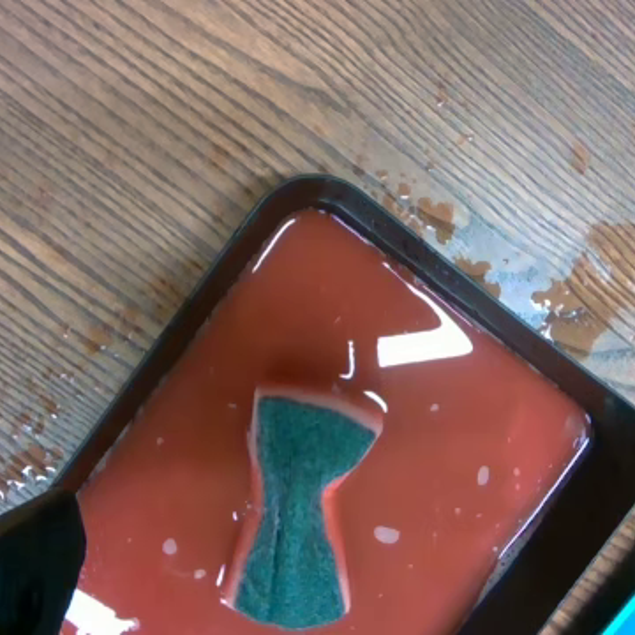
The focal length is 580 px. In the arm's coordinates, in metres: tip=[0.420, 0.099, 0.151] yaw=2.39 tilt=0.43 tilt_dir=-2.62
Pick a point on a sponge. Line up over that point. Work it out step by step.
Sponge: pixel (314, 433)
Where the gripper would land: (312, 378)
Error right in the image: about 0.000 m
Error up in the image: about -0.016 m
Image right, in the arm's axes = (cos(yaw), sin(yaw)) = (cos(2.39), sin(2.39)) = (-0.731, 0.683)
Image up, in the arm's axes = (-sin(yaw), cos(yaw)) = (-0.683, -0.731)
Move = error right * image right + error up * image up = 0.000 * (-0.731, 0.683) + (-0.016) * (-0.683, -0.731) = (0.011, 0.012) m
New position = tip + move = (0.420, 0.099) + (0.011, 0.012) = (0.431, 0.111) m
Length of the move = sqrt(0.011^2 + 0.012^2) = 0.016 m
Lined up before the move (within 0.02 m)? 0.016 < 0.02, so yes
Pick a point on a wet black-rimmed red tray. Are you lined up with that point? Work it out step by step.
Wet black-rimmed red tray: pixel (584, 510)
Where the gripper would land: (312, 378)
Error right in the image: about 0.120 m
Error up in the image: about -0.057 m
Image right, in the arm's axes = (cos(yaw), sin(yaw)) = (cos(2.39), sin(2.39)) = (-0.731, 0.683)
Image up, in the arm's axes = (-sin(yaw), cos(yaw)) = (-0.683, -0.731)
Move = error right * image right + error up * image up = 0.120 * (-0.731, 0.683) + (-0.057) * (-0.683, -0.731) = (-0.049, 0.124) m
New position = tip + move = (0.420, 0.099) + (-0.049, 0.124) = (0.371, 0.223) m
Length of the move = sqrt((-0.049)^2 + 0.124^2) = 0.133 m
Lined up (within 0.02 m)? 0.133 >= 0.02, so no
